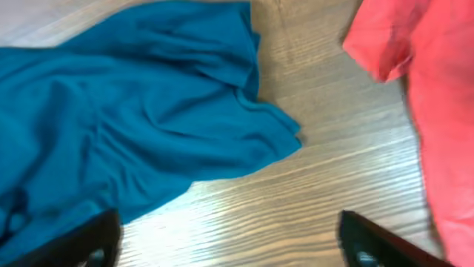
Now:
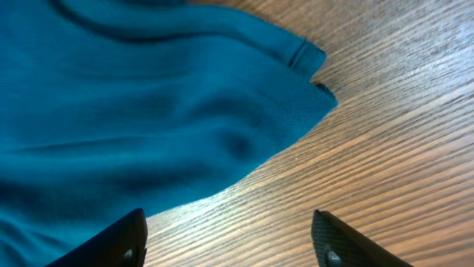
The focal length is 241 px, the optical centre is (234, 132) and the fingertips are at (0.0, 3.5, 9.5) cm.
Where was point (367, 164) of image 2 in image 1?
[311, 180]
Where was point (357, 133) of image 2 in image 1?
[309, 163]
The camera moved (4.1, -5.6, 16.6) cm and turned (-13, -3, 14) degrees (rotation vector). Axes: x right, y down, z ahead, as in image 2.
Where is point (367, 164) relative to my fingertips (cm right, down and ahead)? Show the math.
Match in image 1: (311, 180)
Lens distortion: small
Corrected for the turn = (311, 180) rotated by (13, 3, -14) degrees = (327, 104)
Parallax in y = 104 − 164 = -60 px
Pixels from centre = 104 − 132 = -28 px
Depth = (focal length × move down − pixels from centre × move ahead) / parallax = (241 × (-5.6) − (-28) × 16.6) / (-60) = (-1349.6 − (-464.8)) / (-60) = -884.8 / (-60) = 14.7 cm
Right of the camera = (x − centre x) × depth / focal length = (367 − 234) × 14.7 / 241 = 8.1 cm
Down from the camera = (y − centre y) × depth / focal length = (164 − 132) × 14.7 / 241 = 2.0 cm
From the fingertips = (right, down, depth) − fingertips = (8.1, 2.0, 14.7) − (0.0, 3.5, 9.5) = (8.1, -1.5, 5.2) cm
Would the fingertips close on that exact spot? no
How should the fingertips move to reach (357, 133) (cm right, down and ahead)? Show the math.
Match in image 1: (309, 163)
Lens distortion: small
Corrected for the turn = (309, 163) rotated by (13, 3, -14) degrees = (322, 88)
Parallax in y = 88 − 133 = -45 px
Pixels from centre = 88 − 132 = -44 px
Depth = (focal length × move down − pixels from centre × move ahead) / parallax = (241 × (-5.6) − (-44) × 16.6) / (-45) = (-1349.6 − (-730.4)) / (-45) = -619.2 / (-45) = 13.8 cm
Right of the camera = (x − centre x) × depth / focal length = (357 − 234) × 13.8 / 241 = 7.0 cm
Down from the camera = (y − centre y) × depth / focal length = (133 − 132) × 13.8 / 241 = 0.1 cm
From the fingertips = (right, down, depth) − fingertips = (7.0, 0.1, 13.8) − (0.0, 3.5, 9.5) = (7.0, -3.4, 4.3) cm
Would the fingertips close on that exact spot? no
